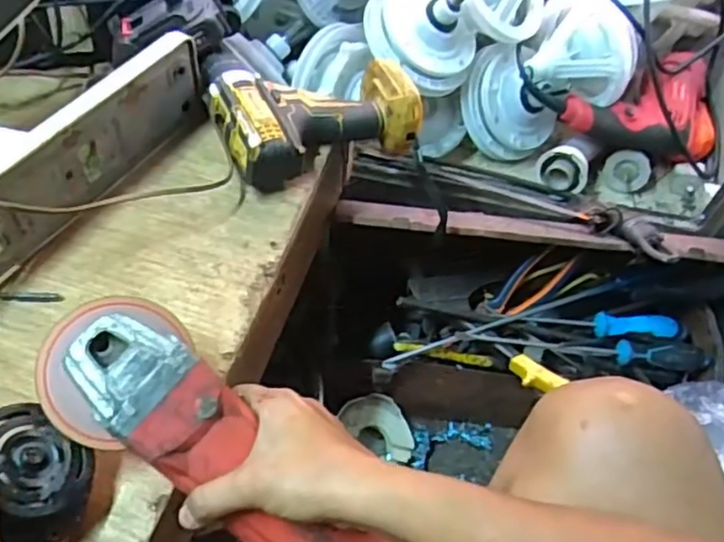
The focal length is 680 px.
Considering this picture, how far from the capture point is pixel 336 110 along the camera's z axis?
0.634 metres

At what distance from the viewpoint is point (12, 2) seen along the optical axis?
1.782 ft

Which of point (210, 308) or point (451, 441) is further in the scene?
point (451, 441)

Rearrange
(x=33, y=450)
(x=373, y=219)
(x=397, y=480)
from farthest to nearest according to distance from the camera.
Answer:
(x=373, y=219)
(x=33, y=450)
(x=397, y=480)

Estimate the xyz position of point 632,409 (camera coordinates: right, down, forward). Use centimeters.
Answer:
(15.3, 7.8, 38.2)

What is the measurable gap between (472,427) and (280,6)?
1.947ft

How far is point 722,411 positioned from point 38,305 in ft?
2.095

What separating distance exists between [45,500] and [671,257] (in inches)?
22.25

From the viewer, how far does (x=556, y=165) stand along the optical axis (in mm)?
781

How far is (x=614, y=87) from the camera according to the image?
2.552ft

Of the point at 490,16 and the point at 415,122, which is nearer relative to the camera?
the point at 415,122

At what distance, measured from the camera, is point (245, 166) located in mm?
585

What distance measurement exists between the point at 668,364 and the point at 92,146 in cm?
63.8

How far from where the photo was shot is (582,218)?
2.404 ft

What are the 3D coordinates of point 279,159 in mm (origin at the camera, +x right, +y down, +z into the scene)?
(-71, -96, 583)

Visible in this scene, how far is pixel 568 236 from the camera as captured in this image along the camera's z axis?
2.355 feet

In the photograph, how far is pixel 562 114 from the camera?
79.6cm

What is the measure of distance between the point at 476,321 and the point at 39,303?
44.5 centimetres

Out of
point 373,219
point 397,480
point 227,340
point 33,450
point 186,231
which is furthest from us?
point 373,219

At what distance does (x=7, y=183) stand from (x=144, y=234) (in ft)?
0.383

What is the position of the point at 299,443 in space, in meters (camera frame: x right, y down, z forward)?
(-0.036, 0.098, 0.385)

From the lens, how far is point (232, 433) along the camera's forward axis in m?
0.396
